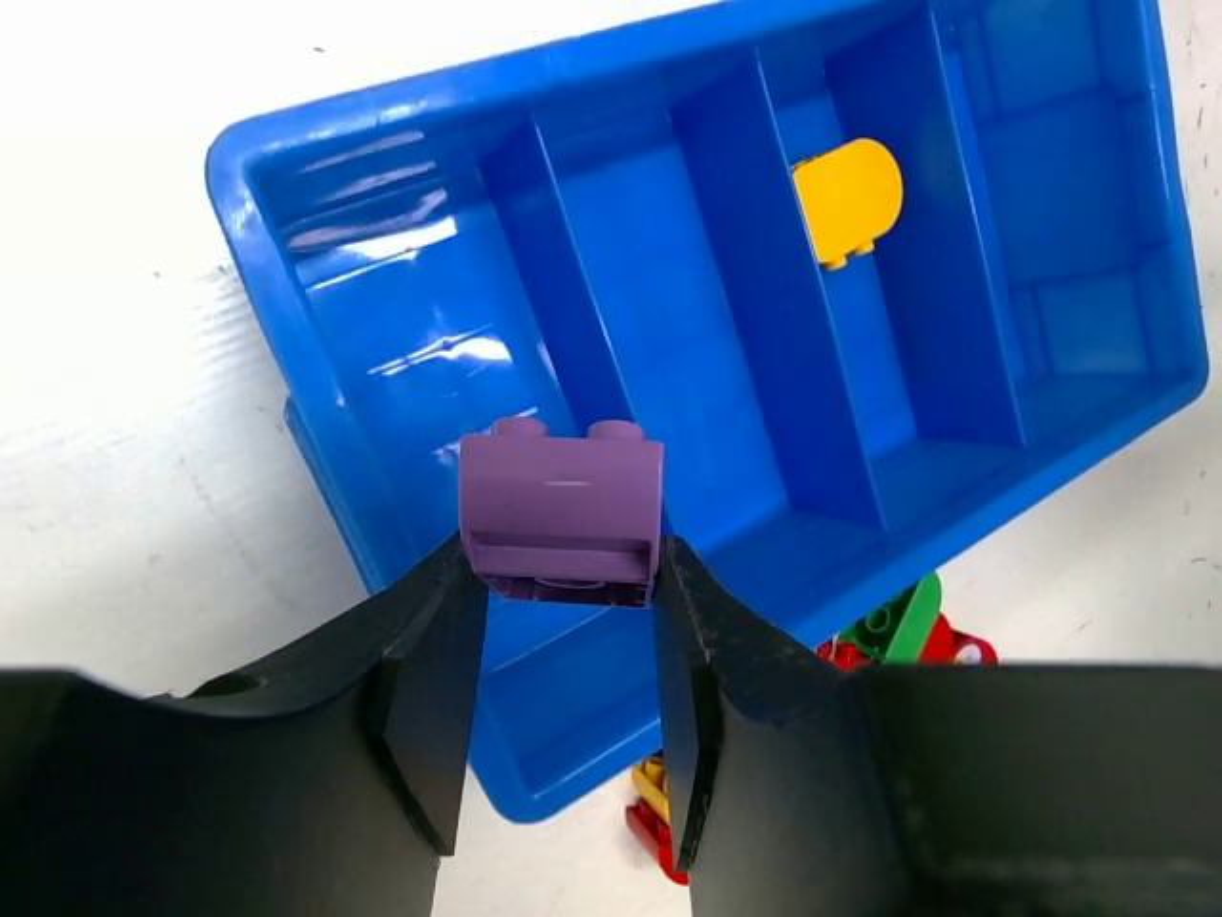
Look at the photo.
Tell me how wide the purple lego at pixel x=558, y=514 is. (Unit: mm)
31

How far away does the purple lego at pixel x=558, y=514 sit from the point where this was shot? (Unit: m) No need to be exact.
0.12

